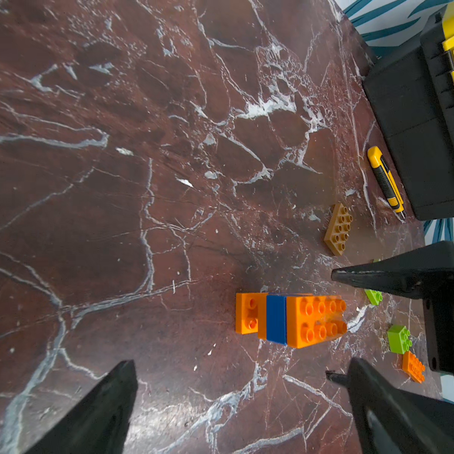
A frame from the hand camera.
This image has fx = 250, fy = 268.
Give the lateral move that would center the gripper on the lime-green brick at (399, 333).
(A) left 9.9 inches (B) right 9.9 inches
B
Give the lateral move that would center the gripper on the orange brick at (316, 324).
(A) right 2.2 inches (B) left 2.2 inches
A
What advance is still needed to bring the fingertips level with the orange brick at (316, 324)?
(A) 5.8 inches (B) 2.9 inches (C) 1.4 inches
B
Question for the scene: gripper goes 12 inches ahead in its facing direction — is the lime-green brick at (399, 333) still beyond it?
(A) Yes (B) No
B
